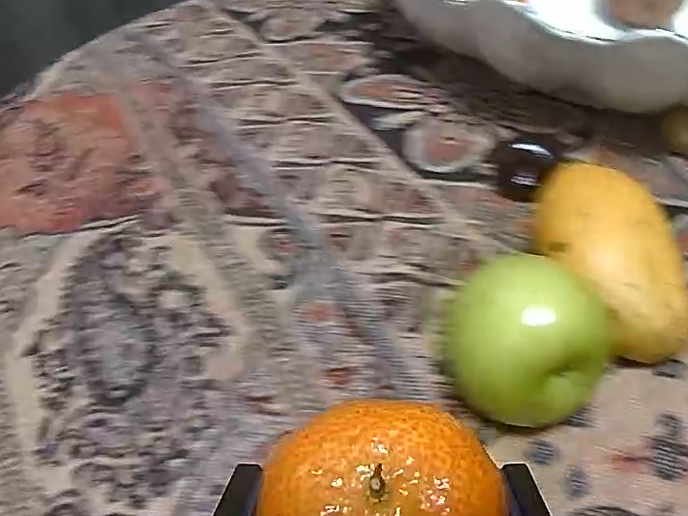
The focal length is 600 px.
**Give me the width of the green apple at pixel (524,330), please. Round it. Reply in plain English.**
Just about 5 cm.

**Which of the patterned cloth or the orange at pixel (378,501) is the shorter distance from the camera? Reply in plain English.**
The orange is in front.

